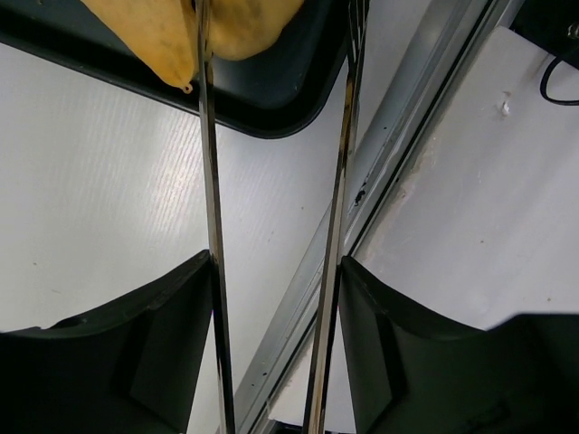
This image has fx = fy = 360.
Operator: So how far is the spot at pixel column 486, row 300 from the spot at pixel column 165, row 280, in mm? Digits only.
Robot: 324
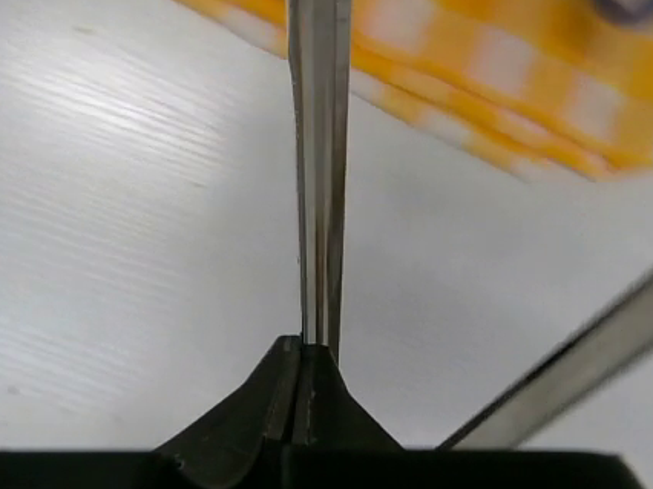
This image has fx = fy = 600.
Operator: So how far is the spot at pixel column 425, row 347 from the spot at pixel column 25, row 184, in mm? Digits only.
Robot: 204
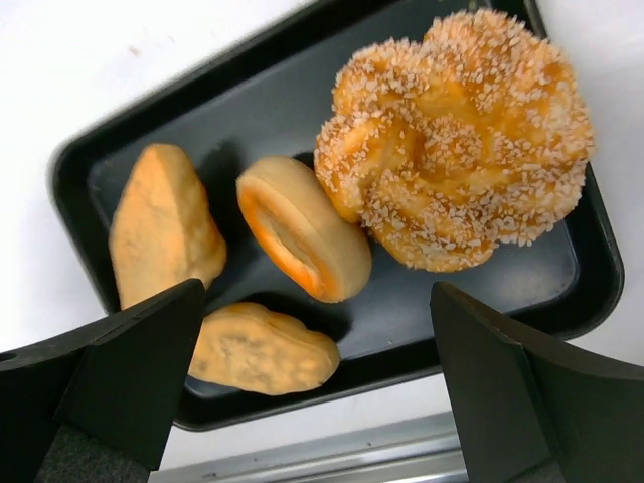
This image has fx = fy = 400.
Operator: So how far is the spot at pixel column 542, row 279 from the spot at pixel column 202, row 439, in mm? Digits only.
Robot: 299
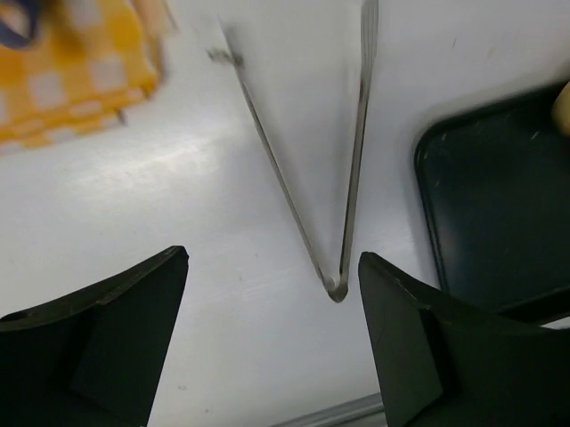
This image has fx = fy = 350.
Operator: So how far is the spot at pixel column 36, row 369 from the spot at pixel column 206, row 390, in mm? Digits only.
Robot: 358
